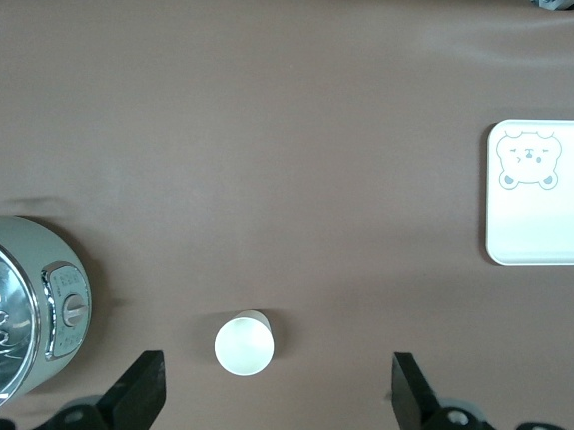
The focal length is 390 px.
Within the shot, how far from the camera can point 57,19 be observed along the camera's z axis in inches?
23.02

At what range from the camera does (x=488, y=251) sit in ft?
1.87

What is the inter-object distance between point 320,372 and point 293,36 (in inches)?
20.05

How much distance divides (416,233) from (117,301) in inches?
18.25

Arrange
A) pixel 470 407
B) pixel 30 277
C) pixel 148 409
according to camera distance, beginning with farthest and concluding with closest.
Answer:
1. pixel 470 407
2. pixel 30 277
3. pixel 148 409

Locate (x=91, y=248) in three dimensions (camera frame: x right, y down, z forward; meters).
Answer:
(-0.292, 0.051, 0.585)

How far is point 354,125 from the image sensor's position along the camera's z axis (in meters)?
0.58

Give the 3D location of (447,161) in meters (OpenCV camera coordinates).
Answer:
(0.245, -0.082, 0.581)

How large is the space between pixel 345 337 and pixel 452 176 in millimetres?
296

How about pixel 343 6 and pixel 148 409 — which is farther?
pixel 343 6

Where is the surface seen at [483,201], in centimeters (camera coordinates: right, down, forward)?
(30.2, -2.1, 58.0)

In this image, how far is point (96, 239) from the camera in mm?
585

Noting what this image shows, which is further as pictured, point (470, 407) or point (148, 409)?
point (470, 407)

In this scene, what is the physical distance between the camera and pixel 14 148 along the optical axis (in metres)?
0.58

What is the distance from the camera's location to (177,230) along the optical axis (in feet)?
1.92

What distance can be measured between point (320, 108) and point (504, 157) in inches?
11.42

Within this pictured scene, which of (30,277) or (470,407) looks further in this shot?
(470,407)

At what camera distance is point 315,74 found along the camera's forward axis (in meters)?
0.58

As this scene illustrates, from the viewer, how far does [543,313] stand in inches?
22.80

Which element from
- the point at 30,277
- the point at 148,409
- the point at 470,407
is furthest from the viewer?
the point at 470,407

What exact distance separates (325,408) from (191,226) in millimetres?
345

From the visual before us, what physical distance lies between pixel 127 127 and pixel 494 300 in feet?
2.02

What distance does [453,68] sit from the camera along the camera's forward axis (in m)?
0.58
